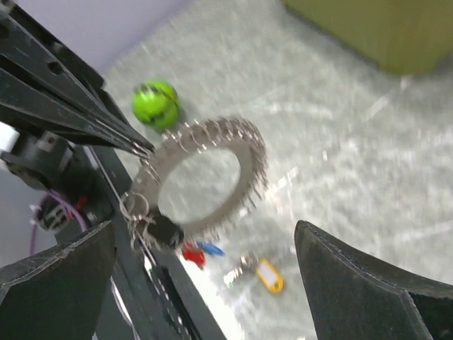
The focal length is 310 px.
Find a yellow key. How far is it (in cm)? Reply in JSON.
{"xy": [267, 272], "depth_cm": 39.4}
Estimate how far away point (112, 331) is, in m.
0.433
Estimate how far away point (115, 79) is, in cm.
69.3
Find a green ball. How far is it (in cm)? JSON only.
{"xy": [155, 99], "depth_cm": 50.9}
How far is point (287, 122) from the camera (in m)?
0.489
